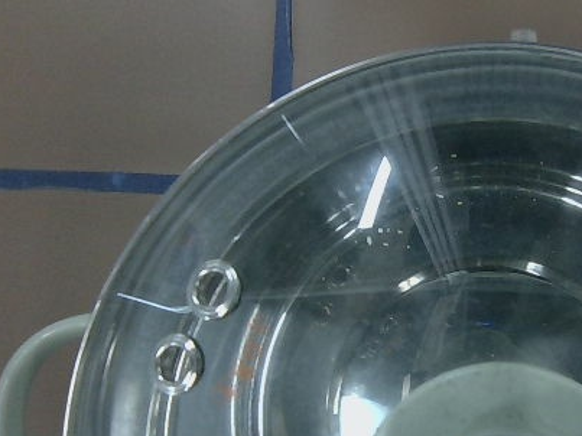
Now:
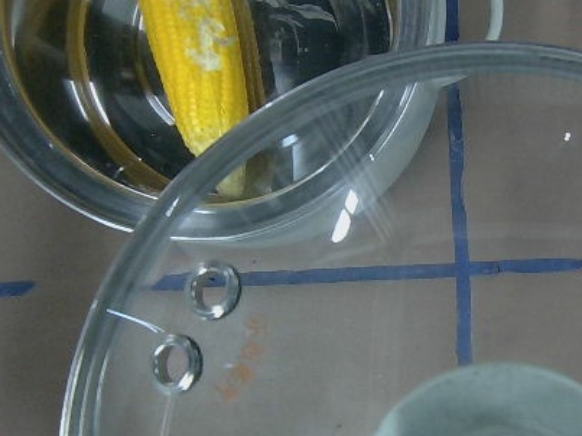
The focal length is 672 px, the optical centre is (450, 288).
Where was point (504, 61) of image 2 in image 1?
moved
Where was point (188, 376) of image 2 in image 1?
moved
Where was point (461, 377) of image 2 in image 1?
moved
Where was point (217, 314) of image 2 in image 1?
moved
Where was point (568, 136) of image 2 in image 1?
out of view
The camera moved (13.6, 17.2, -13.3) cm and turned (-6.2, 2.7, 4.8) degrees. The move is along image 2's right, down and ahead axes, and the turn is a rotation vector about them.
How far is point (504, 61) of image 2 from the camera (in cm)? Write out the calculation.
Match in image 1: it moved, so can't triangulate
Depth ≈ 19.9 cm
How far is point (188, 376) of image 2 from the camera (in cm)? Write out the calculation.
Match in image 1: it moved, so can't triangulate
Depth ≈ 22.0 cm
